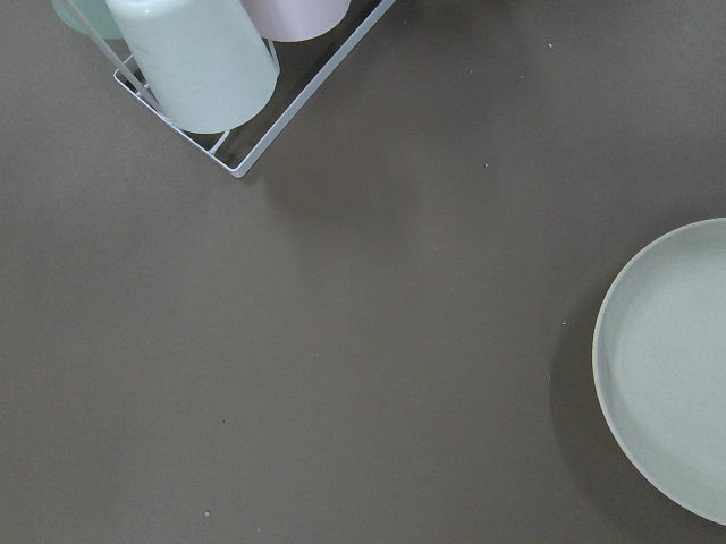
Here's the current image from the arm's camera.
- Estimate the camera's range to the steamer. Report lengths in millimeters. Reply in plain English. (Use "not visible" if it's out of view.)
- not visible
